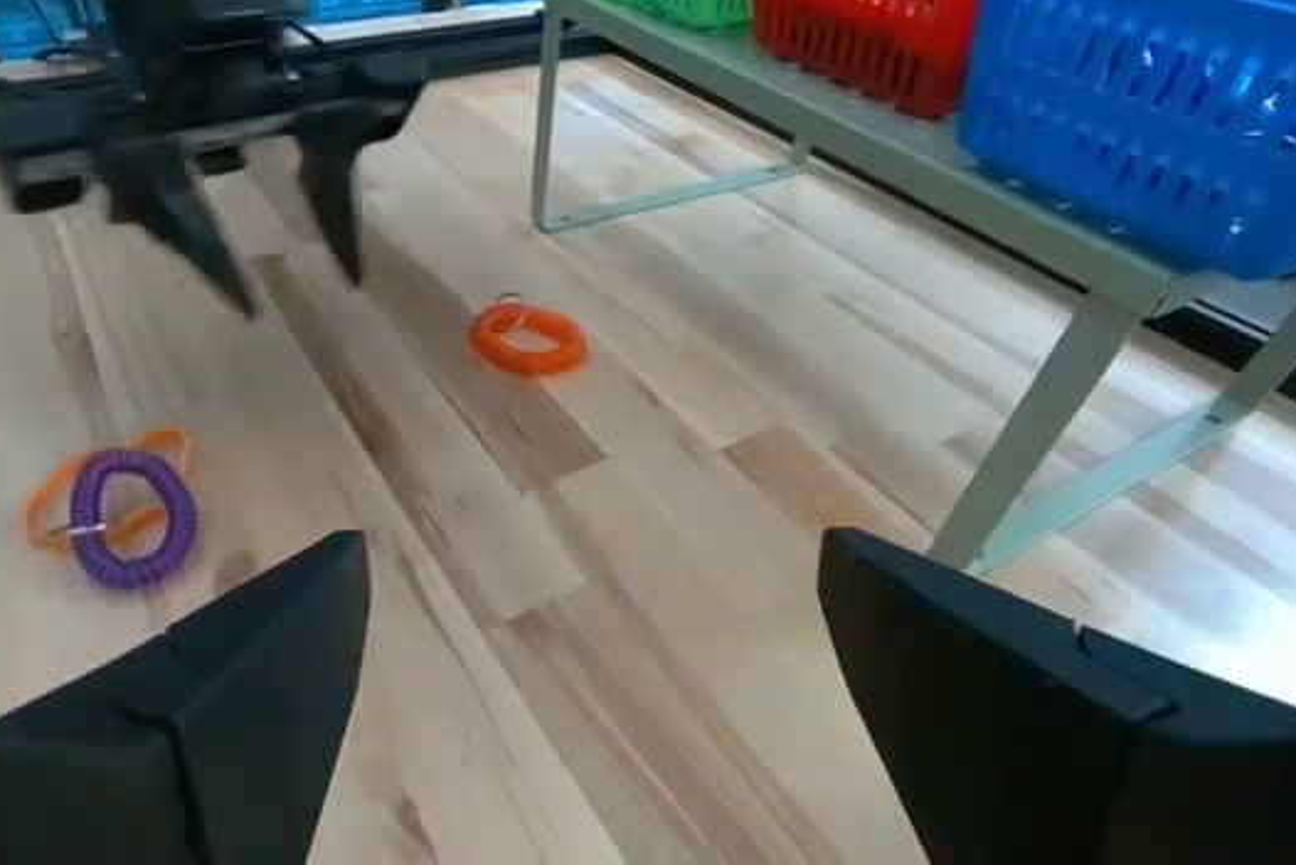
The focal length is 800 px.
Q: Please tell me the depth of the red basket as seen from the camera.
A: ~10.7 inches
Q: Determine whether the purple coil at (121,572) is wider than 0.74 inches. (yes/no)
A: yes
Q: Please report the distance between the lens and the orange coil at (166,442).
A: ~13.0 inches
